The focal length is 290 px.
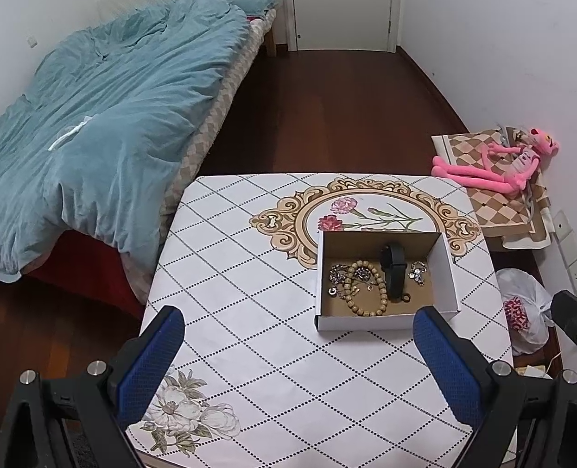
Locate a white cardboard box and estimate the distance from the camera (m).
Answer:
(446,277), 0.338 m

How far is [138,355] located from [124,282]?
53.0 centimetres

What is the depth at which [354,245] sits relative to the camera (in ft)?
1.305

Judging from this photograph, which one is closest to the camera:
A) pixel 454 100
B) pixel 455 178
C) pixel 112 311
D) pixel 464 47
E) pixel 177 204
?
pixel 177 204

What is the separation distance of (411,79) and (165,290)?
2.040 metres

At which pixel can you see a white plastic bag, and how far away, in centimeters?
[522,309], 56.4 centimeters

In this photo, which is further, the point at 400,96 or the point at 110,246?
the point at 400,96

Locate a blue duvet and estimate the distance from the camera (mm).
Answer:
(100,143), 411 mm

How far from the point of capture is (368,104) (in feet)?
4.868

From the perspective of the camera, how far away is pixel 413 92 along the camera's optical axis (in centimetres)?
156.6

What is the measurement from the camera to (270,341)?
1.207 feet

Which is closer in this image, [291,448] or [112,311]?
[291,448]

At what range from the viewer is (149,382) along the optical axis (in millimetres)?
79

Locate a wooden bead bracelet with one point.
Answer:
(364, 291)

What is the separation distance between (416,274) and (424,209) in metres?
0.138

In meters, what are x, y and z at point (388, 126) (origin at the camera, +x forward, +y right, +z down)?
(1.350, 0.520, -0.561)

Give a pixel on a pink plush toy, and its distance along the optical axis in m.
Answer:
(499,164), 0.816 m

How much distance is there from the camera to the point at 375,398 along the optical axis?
0.309 m

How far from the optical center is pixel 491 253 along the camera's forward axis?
0.858 metres

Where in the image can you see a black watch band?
(393, 270)

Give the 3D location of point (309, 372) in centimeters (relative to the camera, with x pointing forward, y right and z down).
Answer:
(33.9, 2.6, 18.1)

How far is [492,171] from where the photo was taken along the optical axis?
804 millimetres

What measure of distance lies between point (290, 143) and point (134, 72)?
79.4cm
